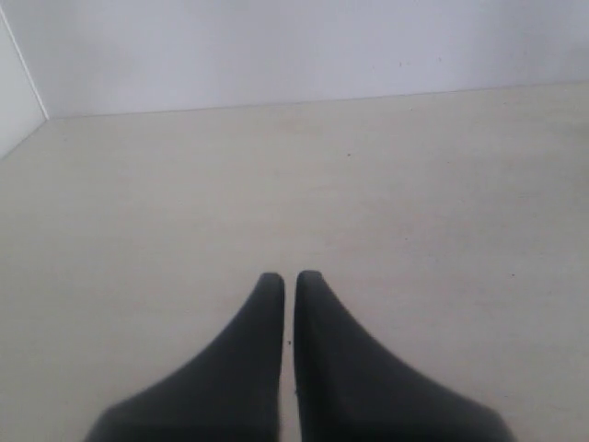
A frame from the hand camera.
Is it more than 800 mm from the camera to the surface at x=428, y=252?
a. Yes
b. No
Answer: b.
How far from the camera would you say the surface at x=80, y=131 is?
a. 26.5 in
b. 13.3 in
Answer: a.
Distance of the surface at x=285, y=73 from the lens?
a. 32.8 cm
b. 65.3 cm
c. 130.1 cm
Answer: b.
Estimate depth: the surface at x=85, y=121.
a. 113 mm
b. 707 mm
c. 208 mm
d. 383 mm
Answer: b.
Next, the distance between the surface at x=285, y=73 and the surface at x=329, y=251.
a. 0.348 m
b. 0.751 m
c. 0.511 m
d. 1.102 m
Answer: a.
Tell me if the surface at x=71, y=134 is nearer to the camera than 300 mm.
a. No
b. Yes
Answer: a.
